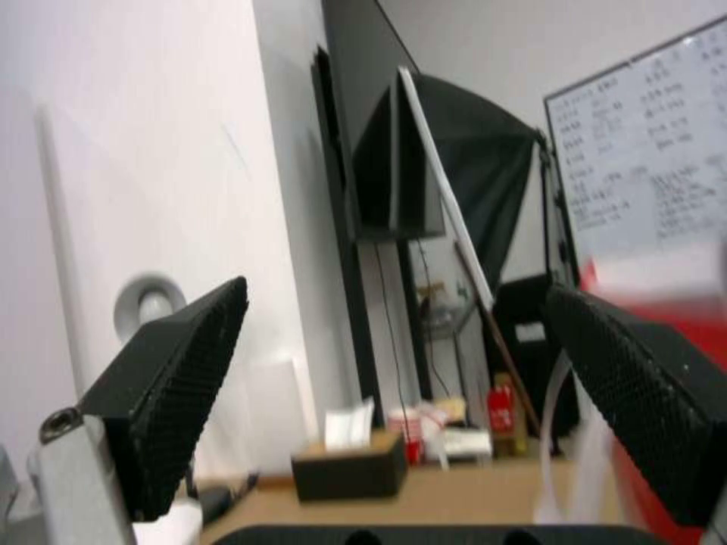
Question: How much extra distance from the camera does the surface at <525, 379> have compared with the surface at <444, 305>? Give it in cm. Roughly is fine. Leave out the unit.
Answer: 72

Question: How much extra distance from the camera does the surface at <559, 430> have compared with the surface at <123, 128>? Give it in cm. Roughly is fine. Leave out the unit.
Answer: 149

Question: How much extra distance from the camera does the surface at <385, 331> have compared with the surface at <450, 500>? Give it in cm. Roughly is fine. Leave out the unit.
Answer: 52

